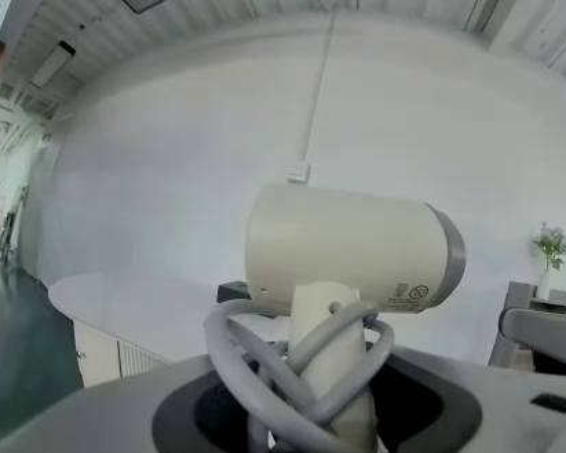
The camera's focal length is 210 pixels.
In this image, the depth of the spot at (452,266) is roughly 8.7 centimetres.
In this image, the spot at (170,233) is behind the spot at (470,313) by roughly 45.8 centimetres.
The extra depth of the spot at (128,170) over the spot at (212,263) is 30.5 centimetres.
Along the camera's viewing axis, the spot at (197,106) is 116.1 centimetres out.
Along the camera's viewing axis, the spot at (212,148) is 106.6 centimetres out.
